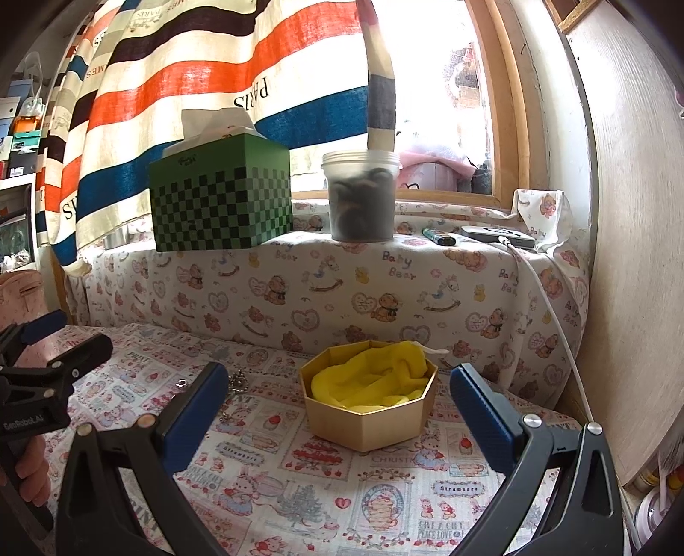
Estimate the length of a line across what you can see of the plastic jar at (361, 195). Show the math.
Physical span ≈ 7.6 cm
Edge pixels: (328, 197), (394, 195)
Span in the image = sqrt((394 - 328)^2 + (197 - 195)^2) = 66 px
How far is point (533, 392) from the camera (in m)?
0.277
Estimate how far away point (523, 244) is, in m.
0.261
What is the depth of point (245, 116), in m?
0.282
